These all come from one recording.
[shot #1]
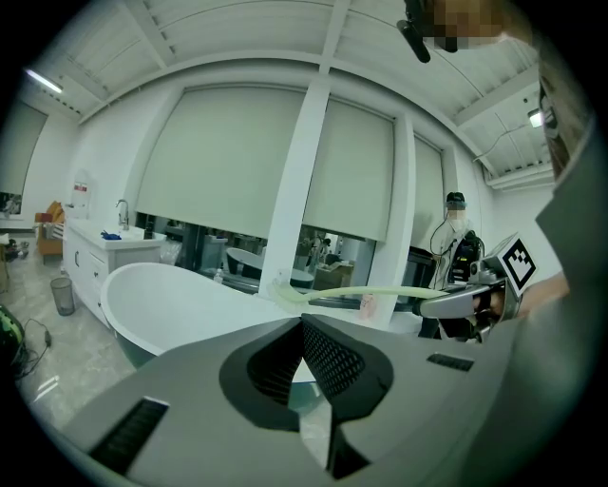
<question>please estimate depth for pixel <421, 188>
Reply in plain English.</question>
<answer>I'd say 121.7 cm.</answer>
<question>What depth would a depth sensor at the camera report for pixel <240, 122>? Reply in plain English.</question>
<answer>It's 100.7 cm away.</answer>
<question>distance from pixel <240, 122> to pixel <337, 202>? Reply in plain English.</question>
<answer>Roughly 113.9 cm in a straight line.</answer>
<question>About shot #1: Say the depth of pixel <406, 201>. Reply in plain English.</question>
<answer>Roughly 100.5 cm.</answer>
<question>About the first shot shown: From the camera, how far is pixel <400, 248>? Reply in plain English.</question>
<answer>It's about 100.1 cm away.</answer>
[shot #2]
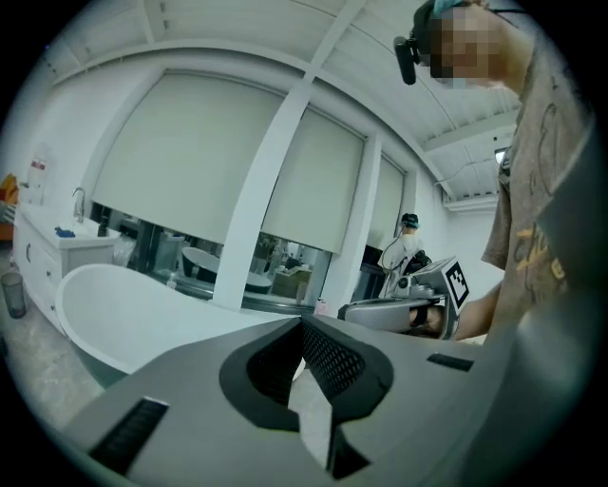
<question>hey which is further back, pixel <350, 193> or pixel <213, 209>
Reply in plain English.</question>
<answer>Farther: pixel <350, 193></answer>
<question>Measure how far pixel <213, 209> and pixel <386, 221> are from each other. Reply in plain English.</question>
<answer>Estimated: 175.7 cm.</answer>
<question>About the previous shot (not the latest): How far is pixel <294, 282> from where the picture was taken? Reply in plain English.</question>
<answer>That's 162.0 cm.</answer>
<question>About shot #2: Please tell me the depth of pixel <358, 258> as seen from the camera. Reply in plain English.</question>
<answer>118.8 cm.</answer>
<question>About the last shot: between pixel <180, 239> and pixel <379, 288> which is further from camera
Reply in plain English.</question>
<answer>It would be pixel <379, 288>.</answer>
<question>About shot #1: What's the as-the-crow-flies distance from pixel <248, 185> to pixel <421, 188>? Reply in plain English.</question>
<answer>It comes to 169.2 cm.</answer>
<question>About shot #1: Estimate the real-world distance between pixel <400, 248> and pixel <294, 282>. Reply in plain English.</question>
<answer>That's roughly 113.7 cm.</answer>
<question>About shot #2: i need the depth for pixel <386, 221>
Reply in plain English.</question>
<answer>Depth: 156.0 cm.</answer>
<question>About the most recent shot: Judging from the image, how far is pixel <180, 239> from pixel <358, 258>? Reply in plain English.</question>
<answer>Best guess: 169.8 cm.</answer>
